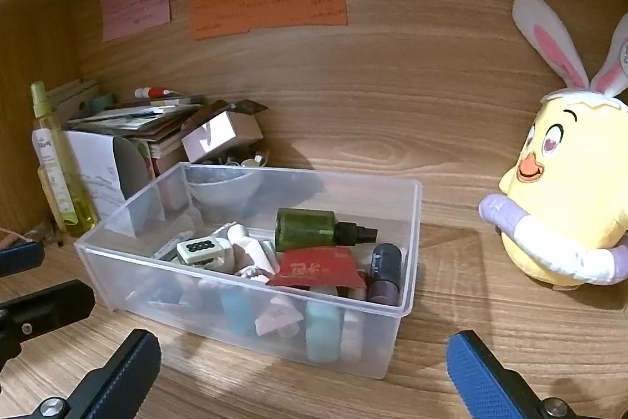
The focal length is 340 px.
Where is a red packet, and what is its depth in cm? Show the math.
Location: (319, 267)
Edges: (278, 265), (357, 267)
Apparent size = √((357 − 278)² + (267 − 265)²) = 79 px
True size ≈ 5.9 cm
Depth = focal length × true size / apparent size = 340 × 5.9 / 79 = 25.4 cm
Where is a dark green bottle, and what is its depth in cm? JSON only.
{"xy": [308, 226], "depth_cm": 30.3}
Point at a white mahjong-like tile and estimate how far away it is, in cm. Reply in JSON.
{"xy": [200, 251], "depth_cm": 26.8}
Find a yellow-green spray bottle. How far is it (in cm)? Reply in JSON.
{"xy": [56, 165], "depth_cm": 34.4}
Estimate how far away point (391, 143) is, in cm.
37.9
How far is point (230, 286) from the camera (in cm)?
19.9
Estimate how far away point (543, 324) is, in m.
0.226
